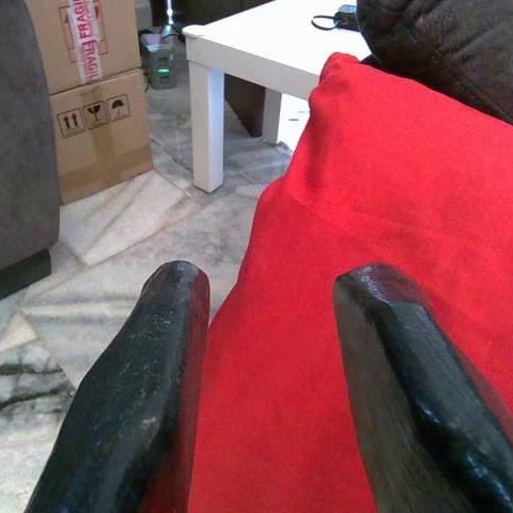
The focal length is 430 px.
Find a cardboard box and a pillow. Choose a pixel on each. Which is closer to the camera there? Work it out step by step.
Cardboard box: pixel (100, 118), depth ≈ 86.5 cm
Pillow: pixel (504, 58), depth ≈ 26.6 cm
Depths: 26.6 < 86.5
Closer: pillow
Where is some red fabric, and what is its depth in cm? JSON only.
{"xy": [406, 179], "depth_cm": 25.4}
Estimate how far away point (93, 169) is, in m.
0.911
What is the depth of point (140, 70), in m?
0.875
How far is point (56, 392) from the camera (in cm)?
63.5
